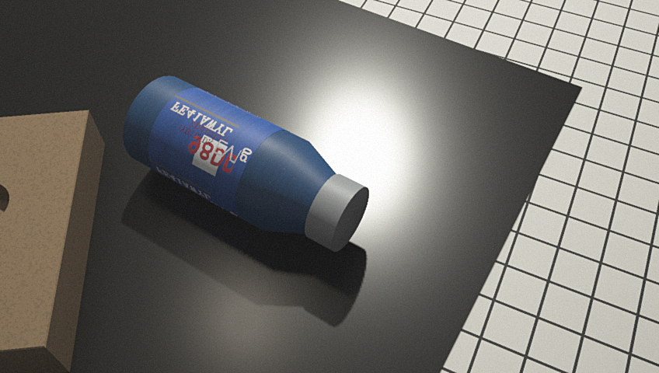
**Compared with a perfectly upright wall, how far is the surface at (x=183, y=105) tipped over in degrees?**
89

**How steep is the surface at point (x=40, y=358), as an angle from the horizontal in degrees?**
90

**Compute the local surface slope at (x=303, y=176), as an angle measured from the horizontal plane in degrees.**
23

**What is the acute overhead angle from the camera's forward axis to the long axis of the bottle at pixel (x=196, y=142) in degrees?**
56

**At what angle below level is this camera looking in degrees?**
53

